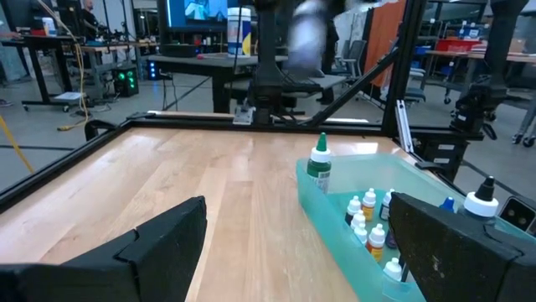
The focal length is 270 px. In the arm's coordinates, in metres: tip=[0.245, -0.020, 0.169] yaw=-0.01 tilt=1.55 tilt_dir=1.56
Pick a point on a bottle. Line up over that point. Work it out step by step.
Bottle: pixel (319, 164)
Spot straight below the gripper: below the picture
Offset right in the picture ≈ 0.066 m
Offset up in the picture ≈ 0.269 m
Picture right, in the arm's axes = (cos(yaw), sin(yaw)) = (cos(-0.01), sin(-0.01)) = (1.000, -0.010)
Picture up, in the arm's axes = (-sin(yaw), cos(yaw)) = (0.010, 1.000)
Move = offset right × picture right + offset up × picture up = 0.066 × (1.000, -0.010) + 0.269 × (0.010, 1.000) = (0.069, 0.268) m
New position = tip + move = (0.245, -0.020) + (0.069, 0.268) = (0.314, 0.248) m
Distance to move = √(0.069² + 0.268²) = 0.277 m
Already lined up (within 0.02 m)? 0.277 ≥ 0.02, so no
